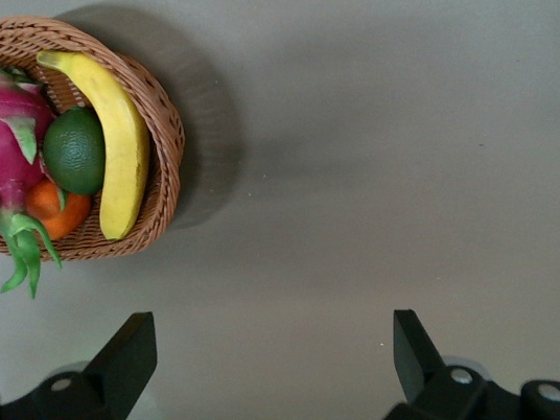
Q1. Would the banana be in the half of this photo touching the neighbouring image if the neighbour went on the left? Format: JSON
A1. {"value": "yes"}

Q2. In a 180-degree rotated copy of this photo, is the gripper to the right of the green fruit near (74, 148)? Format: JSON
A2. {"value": "no"}

